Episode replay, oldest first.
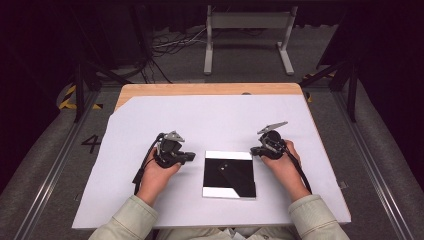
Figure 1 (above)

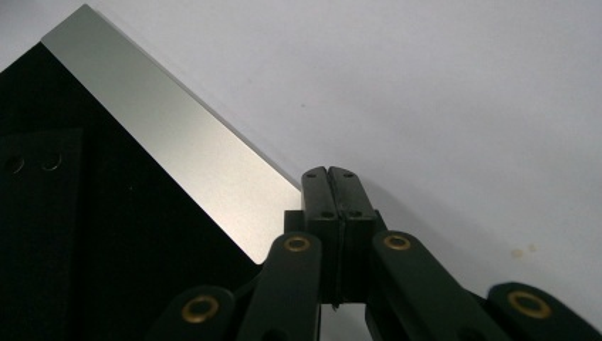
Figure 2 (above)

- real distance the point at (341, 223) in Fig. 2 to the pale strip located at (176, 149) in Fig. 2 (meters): 0.084
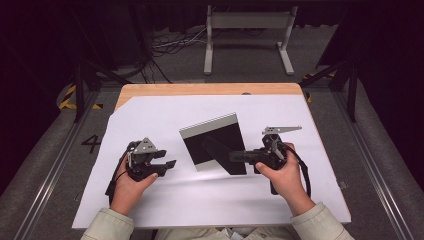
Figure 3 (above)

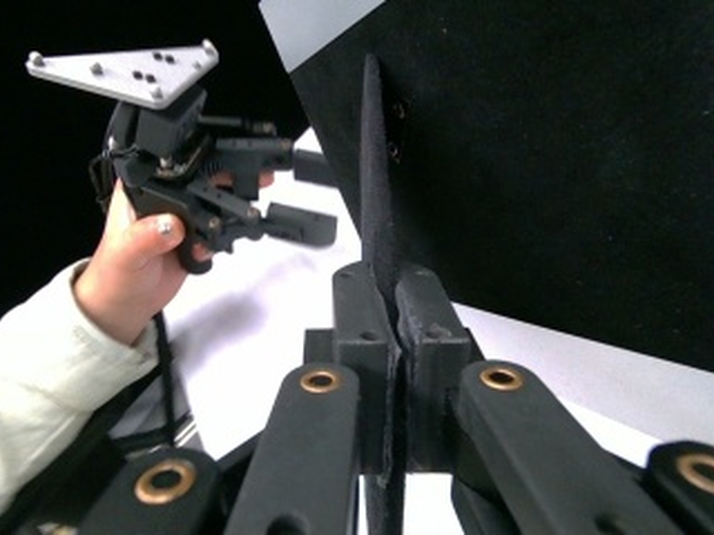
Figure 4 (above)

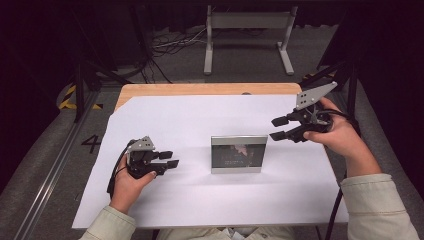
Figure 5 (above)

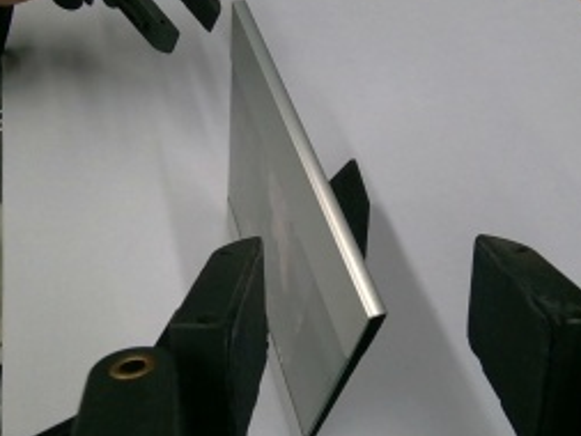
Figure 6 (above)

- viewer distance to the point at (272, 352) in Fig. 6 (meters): 0.287
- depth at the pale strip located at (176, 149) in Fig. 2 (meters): 0.129
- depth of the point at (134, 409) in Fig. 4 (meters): 1.354
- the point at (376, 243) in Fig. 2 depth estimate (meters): 0.070
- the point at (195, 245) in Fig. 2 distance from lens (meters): 0.114
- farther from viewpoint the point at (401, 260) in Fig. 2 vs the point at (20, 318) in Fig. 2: point at (20, 318) in Fig. 2
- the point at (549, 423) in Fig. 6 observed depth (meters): 0.068
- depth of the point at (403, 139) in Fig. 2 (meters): 0.120
